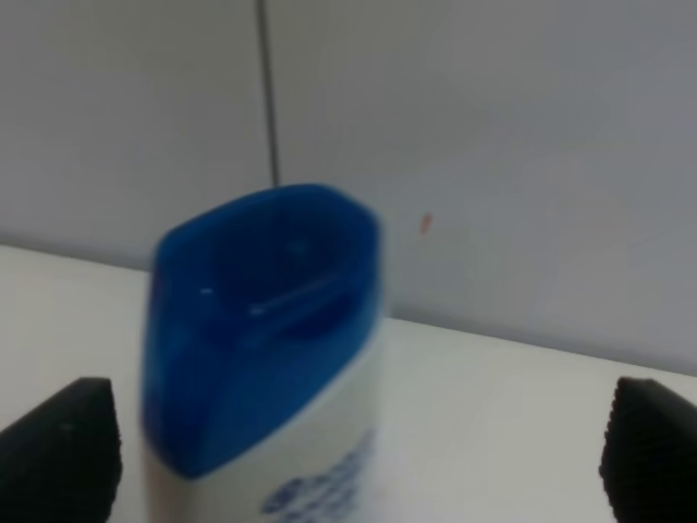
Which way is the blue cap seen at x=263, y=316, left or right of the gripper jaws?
left
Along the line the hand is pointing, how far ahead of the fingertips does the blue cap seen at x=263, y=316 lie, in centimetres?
20.5 centimetres
